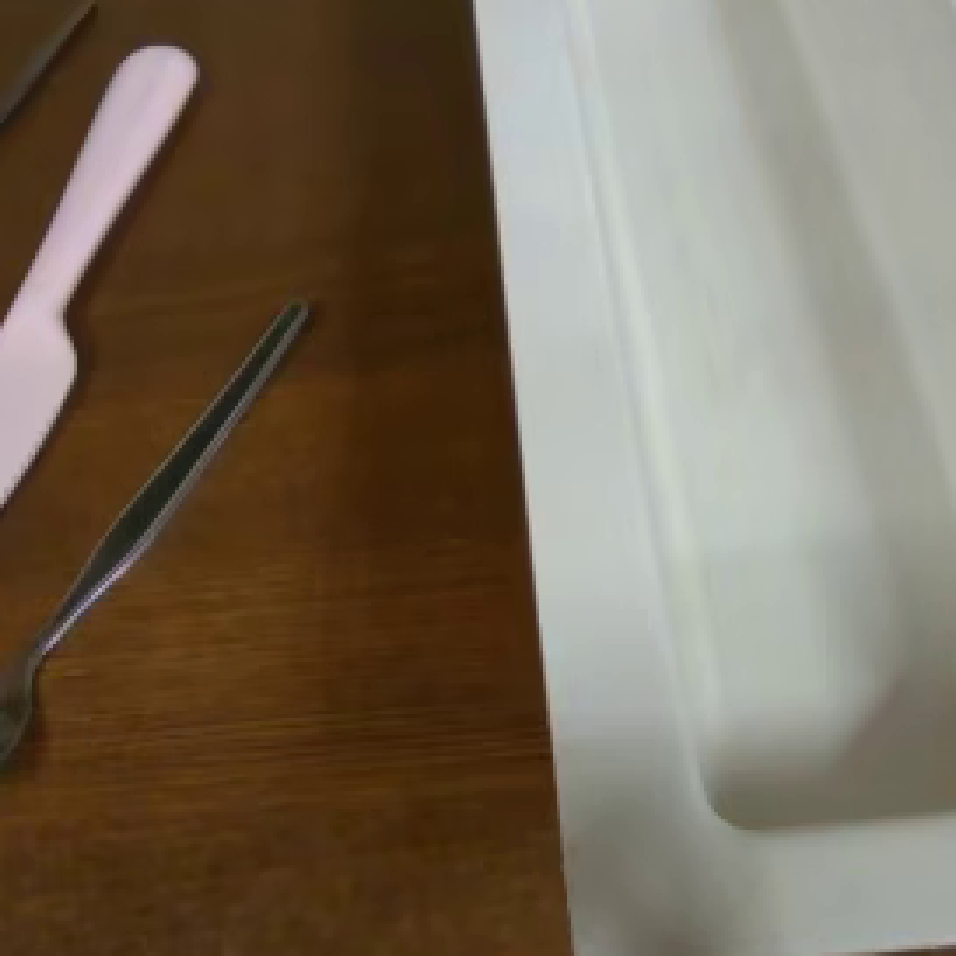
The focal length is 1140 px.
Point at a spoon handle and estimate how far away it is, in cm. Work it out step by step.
Location: (152, 506)
Endpoints: (25, 669), (309, 309)
Size in pixels = √((309 − 25)² + (669 − 309)²) = 459 px
Real size ≈ 9.9 cm
Depth = focal length × real size / size in pixels = 1140 × 9.9 / 459 = 24.6 cm
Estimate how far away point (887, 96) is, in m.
0.264
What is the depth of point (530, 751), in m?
0.199
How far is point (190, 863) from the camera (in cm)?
19.5
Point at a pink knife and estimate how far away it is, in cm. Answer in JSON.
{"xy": [29, 372], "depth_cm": 25.6}
